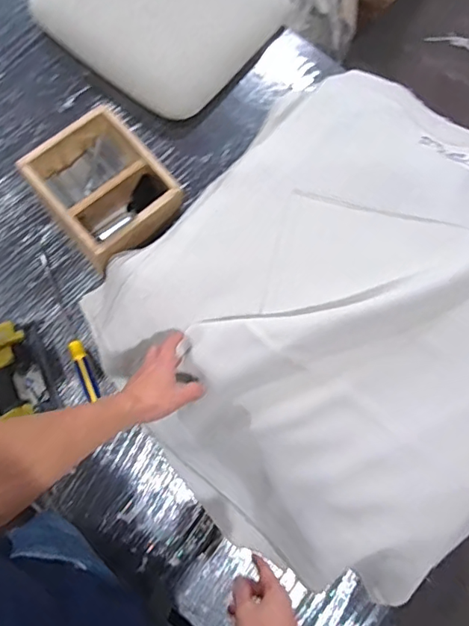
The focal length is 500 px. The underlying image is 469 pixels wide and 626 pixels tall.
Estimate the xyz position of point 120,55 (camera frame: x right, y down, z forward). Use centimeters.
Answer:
(-22.7, -51.3, 94.2)

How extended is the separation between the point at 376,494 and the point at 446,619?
1.228 m

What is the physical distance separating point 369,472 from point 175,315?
347 mm

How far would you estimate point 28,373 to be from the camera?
2.816 feet

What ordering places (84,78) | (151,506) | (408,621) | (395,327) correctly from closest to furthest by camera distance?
(395,327), (151,506), (84,78), (408,621)

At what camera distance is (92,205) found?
0.825 metres

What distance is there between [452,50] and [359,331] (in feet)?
6.184

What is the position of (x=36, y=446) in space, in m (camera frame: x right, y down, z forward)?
(-0.175, 0.117, 0.446)

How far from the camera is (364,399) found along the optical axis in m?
0.707

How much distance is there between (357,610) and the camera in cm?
86.2

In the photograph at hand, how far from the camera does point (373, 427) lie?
0.709 meters

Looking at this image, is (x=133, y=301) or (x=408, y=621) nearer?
(x=133, y=301)

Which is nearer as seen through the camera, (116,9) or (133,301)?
(133,301)

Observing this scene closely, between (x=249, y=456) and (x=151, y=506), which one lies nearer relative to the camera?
(x=249, y=456)

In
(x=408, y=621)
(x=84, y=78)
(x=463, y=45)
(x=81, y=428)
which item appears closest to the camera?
(x=81, y=428)

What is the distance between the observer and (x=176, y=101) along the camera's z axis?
95.3 centimetres

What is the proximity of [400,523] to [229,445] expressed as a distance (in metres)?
0.254

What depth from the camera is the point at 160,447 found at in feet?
2.837

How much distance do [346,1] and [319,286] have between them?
146.7 cm

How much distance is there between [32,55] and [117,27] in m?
0.195

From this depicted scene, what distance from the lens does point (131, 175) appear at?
833 mm

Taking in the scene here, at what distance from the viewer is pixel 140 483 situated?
854 millimetres

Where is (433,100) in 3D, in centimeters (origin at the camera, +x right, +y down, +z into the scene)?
(81.0, -86.9, 199.4)
